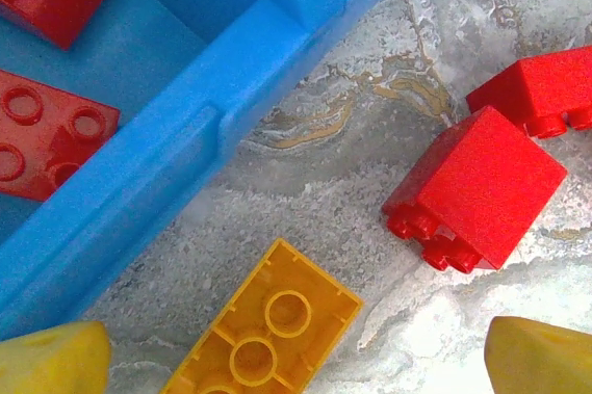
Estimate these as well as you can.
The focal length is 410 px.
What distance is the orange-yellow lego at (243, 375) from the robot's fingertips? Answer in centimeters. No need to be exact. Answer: 3
